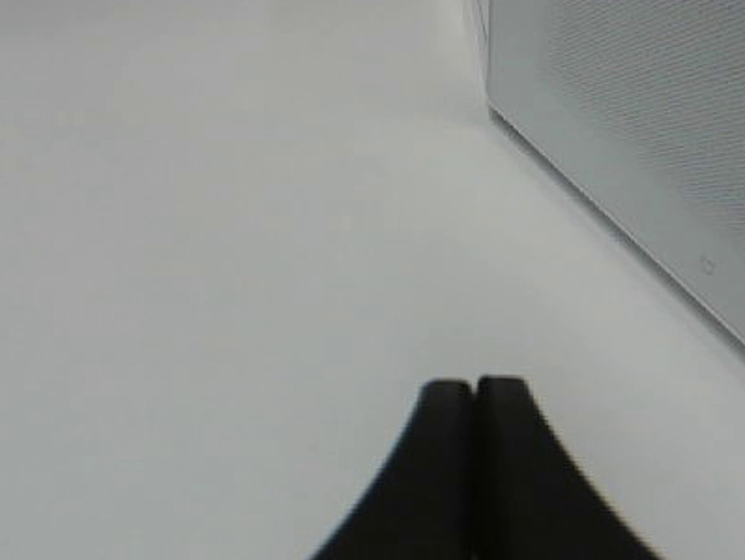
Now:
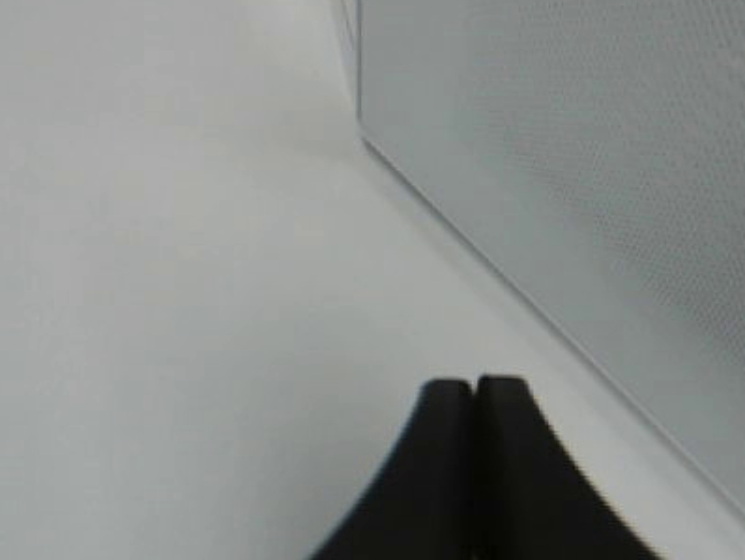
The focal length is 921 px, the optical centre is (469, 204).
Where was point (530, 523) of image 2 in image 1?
on the gripper
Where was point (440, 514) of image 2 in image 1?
on the gripper
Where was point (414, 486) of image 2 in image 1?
on the gripper
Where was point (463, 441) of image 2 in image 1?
on the gripper
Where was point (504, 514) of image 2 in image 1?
on the gripper
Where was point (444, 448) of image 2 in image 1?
on the gripper
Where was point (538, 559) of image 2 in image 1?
on the gripper
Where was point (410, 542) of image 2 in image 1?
on the gripper
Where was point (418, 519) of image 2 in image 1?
on the gripper
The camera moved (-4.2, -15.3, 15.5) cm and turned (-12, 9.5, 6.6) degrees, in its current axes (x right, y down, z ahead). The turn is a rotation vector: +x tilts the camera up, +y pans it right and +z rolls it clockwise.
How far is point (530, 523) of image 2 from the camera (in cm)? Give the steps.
Match in image 1: it moves with the camera, so can't triangulate
Depth by eye ~ 8.2 cm
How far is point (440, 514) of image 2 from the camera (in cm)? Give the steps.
Match in image 1: it moves with the camera, so can't triangulate
Depth by eye ~ 8.4 cm
